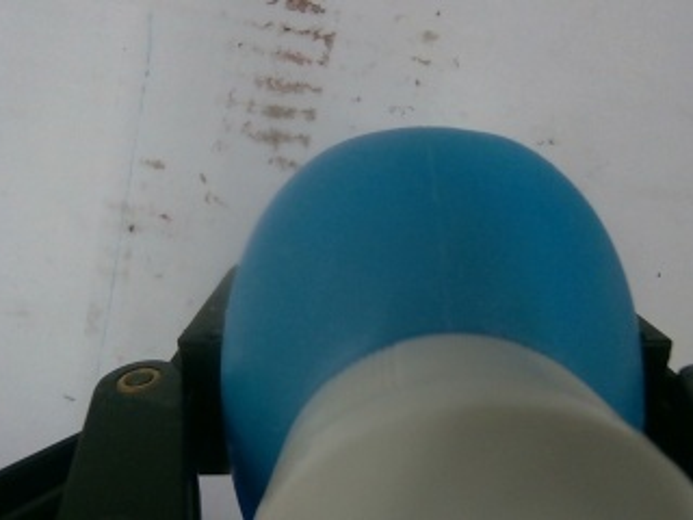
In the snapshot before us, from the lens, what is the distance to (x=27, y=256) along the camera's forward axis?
0.738 ft

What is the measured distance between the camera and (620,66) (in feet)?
0.646

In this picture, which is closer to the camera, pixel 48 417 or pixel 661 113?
pixel 661 113

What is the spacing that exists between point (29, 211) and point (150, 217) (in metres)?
0.058

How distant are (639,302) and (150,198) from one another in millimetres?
231

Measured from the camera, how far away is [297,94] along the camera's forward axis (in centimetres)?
20.5

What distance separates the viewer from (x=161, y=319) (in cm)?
22.7

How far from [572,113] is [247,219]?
0.151 meters

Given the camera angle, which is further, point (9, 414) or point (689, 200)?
point (9, 414)

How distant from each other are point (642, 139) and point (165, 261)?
0.727 ft

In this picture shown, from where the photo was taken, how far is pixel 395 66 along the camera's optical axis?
0.661ft

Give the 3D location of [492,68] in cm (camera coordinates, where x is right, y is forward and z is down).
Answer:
(6.3, 20.0, -8.2)

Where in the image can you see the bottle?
[432,269]

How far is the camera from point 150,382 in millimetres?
83

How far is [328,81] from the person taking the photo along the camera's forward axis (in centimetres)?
20.4

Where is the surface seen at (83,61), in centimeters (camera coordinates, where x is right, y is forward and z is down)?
(-11.6, 20.8, -8.7)

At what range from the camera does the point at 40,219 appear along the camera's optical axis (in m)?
0.221
